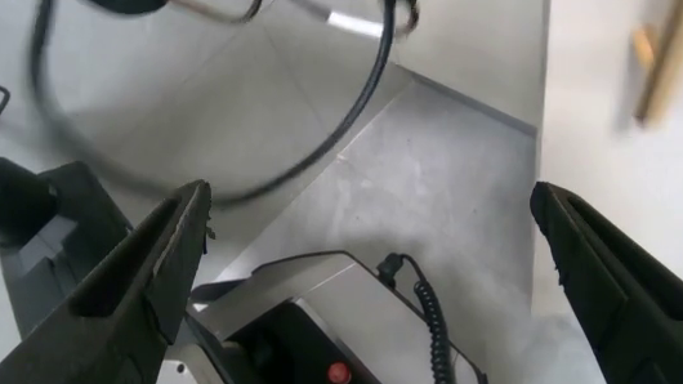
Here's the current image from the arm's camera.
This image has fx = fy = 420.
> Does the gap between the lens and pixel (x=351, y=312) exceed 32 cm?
yes
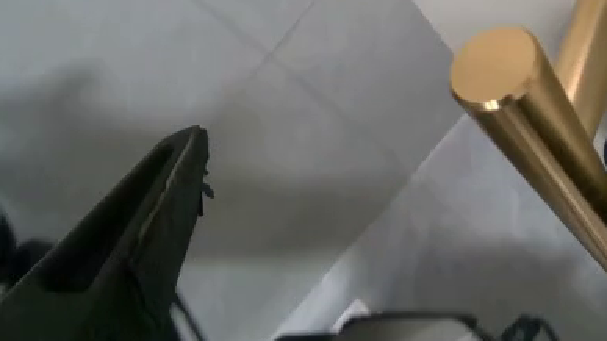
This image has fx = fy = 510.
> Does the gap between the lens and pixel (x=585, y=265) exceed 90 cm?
no
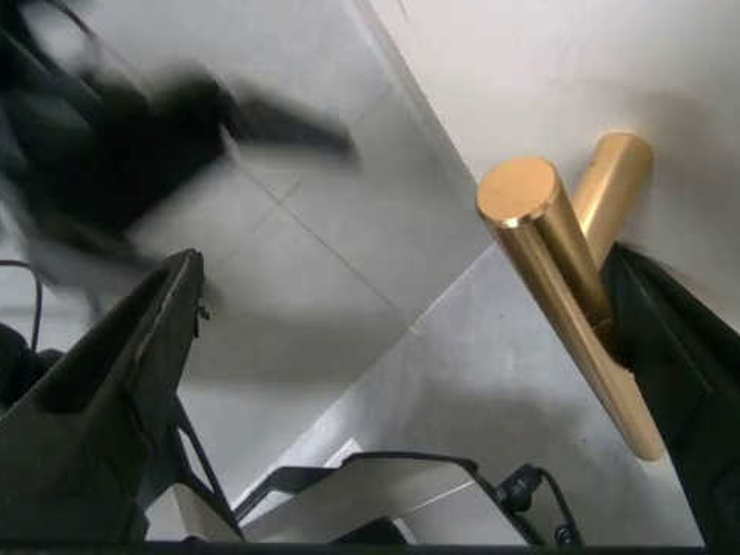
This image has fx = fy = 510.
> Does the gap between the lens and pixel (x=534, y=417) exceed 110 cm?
no
